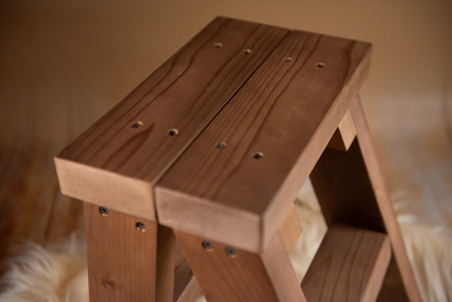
What's the range from the camera to the wooden seat plank at (160, 111)?
a. 34.1in b. 22.5in
a.
Camera distance of point (195, 215)?
a. 7.6in b. 15.0in c. 29.6in
c.
camera to point (214, 157) distance pls
a. 55.7in b. 31.4in
b.
I need to know which is nearer the camera, point (251, 147) or point (227, 72).
a. point (227, 72) b. point (251, 147)
b.
Give the 3D distance separating point (251, 147) and the wooden seat plank at (160, 111).
a. 4.7in b. 8.6in
a.
